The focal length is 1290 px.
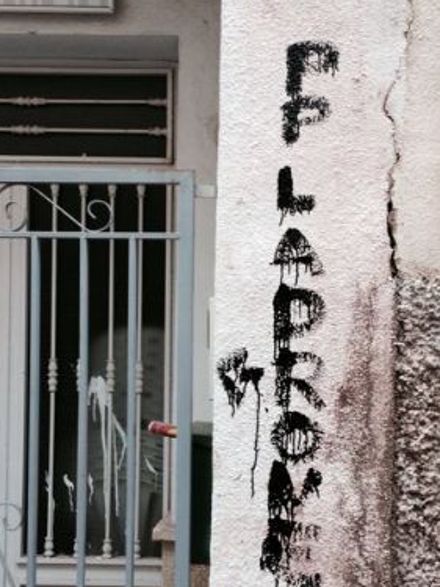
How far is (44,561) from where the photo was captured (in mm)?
5750

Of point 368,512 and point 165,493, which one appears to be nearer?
point 368,512

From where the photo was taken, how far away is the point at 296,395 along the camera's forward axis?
151 inches

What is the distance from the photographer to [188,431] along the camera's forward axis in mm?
4035

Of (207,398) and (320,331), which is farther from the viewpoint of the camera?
(207,398)

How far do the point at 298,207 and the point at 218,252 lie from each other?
0.27 m

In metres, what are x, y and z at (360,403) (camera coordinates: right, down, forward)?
(0.42, 0.33, 3.81)

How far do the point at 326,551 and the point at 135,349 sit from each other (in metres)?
0.86

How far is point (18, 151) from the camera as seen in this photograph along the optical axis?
5.97 meters

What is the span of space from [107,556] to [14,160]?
6.08ft

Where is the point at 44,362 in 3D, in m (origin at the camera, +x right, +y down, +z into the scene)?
(-0.80, 0.31, 5.86)

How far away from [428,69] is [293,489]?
51.8 inches

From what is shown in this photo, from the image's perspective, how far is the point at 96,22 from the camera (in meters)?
5.68

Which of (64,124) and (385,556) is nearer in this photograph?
(385,556)

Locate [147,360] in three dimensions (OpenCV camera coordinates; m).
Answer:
(-0.33, 0.31, 5.89)

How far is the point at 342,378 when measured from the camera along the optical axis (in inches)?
150

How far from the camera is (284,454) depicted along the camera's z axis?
3831mm

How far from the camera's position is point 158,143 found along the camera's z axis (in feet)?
19.4

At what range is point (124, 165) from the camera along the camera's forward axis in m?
5.91

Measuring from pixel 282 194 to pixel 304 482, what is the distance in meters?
0.86

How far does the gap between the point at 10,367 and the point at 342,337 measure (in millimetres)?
2453
